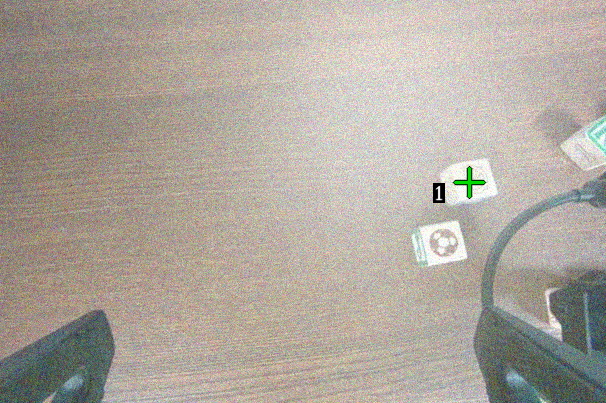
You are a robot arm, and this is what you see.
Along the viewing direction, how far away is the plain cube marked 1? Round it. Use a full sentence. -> Along the camera's viewing axis, the plain cube marked 1 is 0.29 m out.
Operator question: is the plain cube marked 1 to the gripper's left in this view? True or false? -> false
